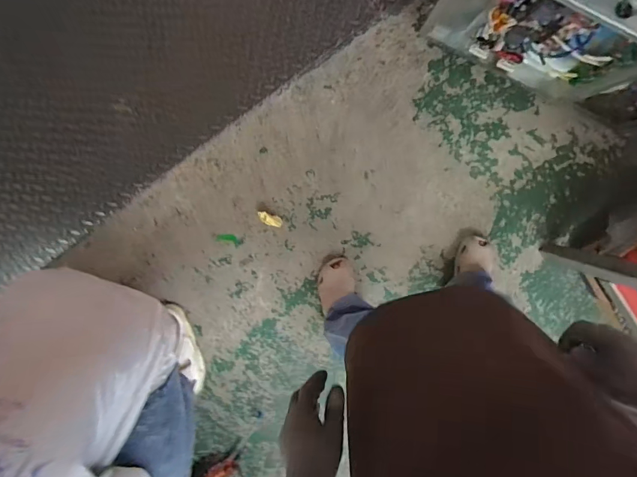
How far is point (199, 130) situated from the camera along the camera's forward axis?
102.0 centimetres

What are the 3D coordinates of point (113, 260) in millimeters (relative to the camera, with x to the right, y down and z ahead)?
(-559, 61, 1019)

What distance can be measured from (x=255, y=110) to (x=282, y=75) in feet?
0.385

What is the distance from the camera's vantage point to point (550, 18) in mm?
747

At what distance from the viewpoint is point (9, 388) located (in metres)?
0.566

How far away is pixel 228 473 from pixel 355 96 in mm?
1149

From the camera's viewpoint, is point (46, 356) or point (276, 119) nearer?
point (46, 356)

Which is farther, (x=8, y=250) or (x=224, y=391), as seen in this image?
(x=224, y=391)

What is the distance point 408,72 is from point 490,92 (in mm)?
232

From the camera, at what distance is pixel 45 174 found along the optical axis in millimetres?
1001

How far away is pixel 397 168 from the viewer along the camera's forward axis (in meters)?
1.058

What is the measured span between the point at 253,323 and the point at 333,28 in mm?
859

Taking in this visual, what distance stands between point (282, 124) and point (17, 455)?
0.863 metres

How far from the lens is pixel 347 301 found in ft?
3.334

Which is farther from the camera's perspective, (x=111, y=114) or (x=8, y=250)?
(x=111, y=114)

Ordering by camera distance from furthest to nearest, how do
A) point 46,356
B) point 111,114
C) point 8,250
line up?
point 111,114, point 8,250, point 46,356

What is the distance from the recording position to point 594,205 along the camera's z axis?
1.077 m

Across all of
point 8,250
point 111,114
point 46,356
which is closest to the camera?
point 46,356

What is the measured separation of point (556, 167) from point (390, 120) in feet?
1.583

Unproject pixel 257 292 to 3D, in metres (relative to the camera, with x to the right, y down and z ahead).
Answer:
(-0.178, 0.157, 1.097)

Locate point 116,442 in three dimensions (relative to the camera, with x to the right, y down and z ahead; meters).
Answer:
(-0.375, 0.379, 0.696)

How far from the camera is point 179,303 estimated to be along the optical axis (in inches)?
42.63

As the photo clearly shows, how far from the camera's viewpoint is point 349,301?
102.1 centimetres
